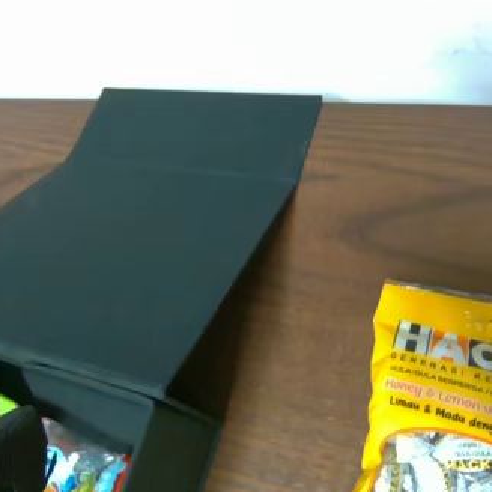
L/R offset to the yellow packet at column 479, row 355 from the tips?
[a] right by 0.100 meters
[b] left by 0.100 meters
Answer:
a
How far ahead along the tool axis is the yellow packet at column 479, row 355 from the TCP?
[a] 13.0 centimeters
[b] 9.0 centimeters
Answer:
a
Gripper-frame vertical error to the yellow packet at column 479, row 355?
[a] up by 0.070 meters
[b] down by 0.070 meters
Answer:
b
